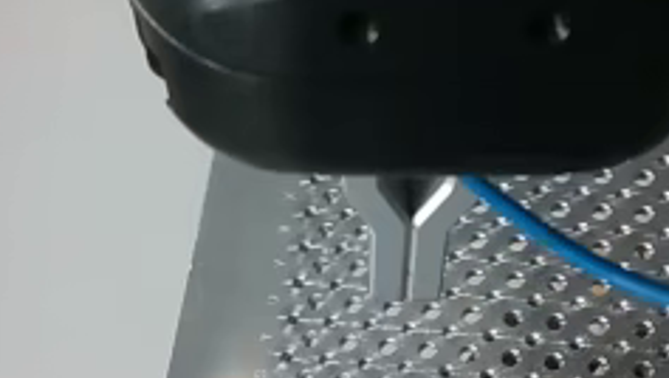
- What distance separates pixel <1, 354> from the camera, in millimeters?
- 475 mm
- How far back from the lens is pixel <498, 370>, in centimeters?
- 40.5 cm
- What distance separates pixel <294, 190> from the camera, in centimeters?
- 46.8 cm
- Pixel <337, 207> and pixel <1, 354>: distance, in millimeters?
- 204 mm
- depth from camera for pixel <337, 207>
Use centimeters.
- 45.8 cm
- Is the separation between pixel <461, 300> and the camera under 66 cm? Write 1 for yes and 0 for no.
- 1
